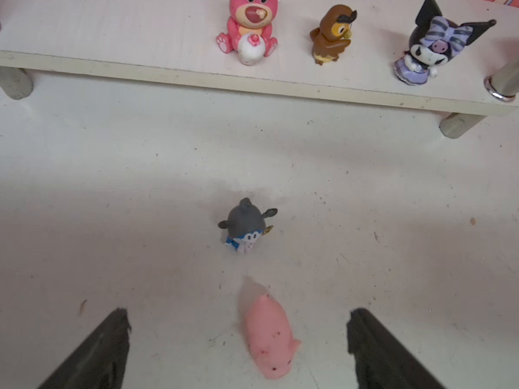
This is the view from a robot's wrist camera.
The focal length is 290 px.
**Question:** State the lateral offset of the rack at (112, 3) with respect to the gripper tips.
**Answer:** 10.9 centimeters left.

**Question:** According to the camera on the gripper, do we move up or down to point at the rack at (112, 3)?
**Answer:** Up.

